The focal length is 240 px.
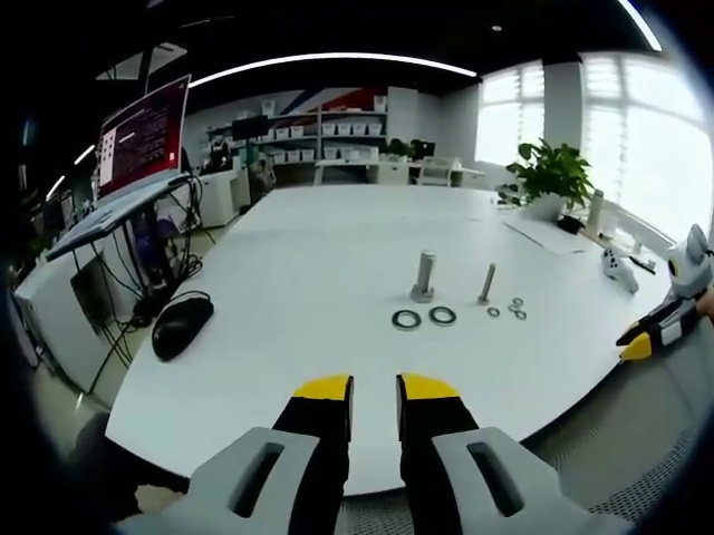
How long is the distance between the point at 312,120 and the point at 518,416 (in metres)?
5.58

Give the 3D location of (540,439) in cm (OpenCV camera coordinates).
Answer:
(15.3, 15.2, 12.9)

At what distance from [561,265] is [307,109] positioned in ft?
18.20

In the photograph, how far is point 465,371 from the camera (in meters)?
0.21

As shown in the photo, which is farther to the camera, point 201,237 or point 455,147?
point 455,147

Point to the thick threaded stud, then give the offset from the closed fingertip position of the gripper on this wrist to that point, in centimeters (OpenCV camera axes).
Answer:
(424, 276), offset (7.2, -4.3, 17.9)

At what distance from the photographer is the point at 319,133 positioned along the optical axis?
14.402 ft

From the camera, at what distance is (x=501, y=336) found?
0.823 ft

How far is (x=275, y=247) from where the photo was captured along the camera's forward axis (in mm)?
458

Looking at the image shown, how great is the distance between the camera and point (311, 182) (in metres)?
4.71

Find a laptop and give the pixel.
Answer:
(141, 146)

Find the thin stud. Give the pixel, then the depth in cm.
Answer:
(488, 283), 29.5 cm

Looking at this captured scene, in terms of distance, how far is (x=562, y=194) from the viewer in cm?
70.4

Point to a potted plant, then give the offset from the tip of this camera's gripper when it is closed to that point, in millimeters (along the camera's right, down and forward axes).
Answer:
[549, 173], offset (733, -451, 575)

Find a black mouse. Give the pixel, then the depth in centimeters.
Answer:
(181,326), 21.4 centimeters

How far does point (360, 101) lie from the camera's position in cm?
428.9

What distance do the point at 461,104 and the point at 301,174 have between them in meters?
3.69

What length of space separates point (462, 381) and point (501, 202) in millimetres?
813

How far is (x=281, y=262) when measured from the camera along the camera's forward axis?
0.41 metres

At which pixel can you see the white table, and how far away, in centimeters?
(314, 256), 42.4 centimeters

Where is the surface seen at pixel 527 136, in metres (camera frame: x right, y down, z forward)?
(2.028, -1.749, 2.195)

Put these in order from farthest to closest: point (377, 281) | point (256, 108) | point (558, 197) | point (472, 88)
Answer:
1. point (256, 108)
2. point (472, 88)
3. point (558, 197)
4. point (377, 281)

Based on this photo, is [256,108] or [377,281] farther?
[256,108]
